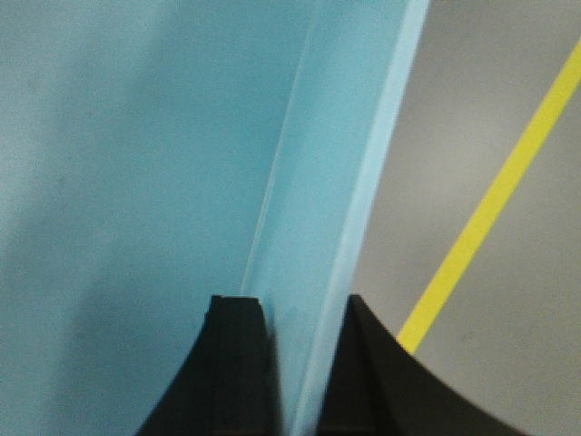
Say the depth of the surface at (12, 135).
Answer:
around 0.175 metres
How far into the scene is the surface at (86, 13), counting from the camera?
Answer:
around 0.170 metres
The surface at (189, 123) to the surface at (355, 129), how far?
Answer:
around 0.098 metres
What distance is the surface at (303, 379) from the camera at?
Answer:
around 0.081 metres
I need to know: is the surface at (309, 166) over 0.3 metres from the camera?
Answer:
no
